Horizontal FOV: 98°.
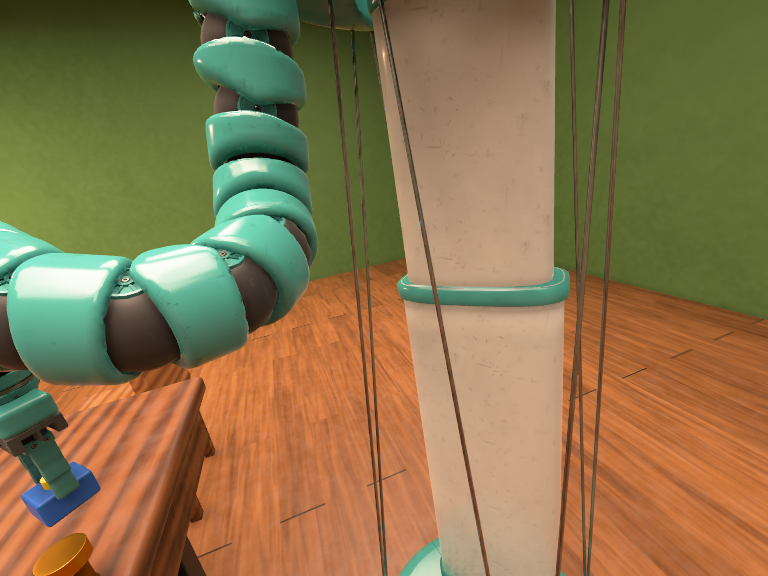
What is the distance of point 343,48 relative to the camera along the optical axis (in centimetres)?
397.2

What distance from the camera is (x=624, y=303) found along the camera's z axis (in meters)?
2.57

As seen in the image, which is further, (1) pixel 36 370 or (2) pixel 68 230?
(2) pixel 68 230

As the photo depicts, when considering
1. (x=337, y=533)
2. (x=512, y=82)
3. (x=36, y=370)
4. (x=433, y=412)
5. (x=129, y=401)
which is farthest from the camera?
(x=337, y=533)

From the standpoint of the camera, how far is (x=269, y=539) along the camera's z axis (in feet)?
4.12

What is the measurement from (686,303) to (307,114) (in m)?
4.14

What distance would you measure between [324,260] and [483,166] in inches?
165.30

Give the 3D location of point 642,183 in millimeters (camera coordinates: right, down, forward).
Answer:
(1990, -804, 2573)

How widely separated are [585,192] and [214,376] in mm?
3501

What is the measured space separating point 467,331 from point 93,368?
1.585 feet

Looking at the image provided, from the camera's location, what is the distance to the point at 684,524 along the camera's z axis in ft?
3.57

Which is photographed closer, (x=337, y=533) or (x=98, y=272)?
(x=98, y=272)

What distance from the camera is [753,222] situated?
203.4 cm

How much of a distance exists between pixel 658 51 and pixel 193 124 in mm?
4218

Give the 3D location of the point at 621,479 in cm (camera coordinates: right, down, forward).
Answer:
(89.7, 72.4, 126.3)

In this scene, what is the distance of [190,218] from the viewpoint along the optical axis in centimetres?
391.4

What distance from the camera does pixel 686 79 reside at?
216.8cm

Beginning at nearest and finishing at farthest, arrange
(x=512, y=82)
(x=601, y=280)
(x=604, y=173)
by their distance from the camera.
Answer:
(x=512, y=82), (x=604, y=173), (x=601, y=280)

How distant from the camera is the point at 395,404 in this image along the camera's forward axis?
1.87m

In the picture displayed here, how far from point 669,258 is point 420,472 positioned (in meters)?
2.49

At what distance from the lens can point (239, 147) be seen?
0.35 meters

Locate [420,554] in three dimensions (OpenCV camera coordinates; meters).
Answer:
(0.104, 0.756, 0.948)

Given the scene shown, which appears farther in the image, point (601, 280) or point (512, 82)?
point (601, 280)
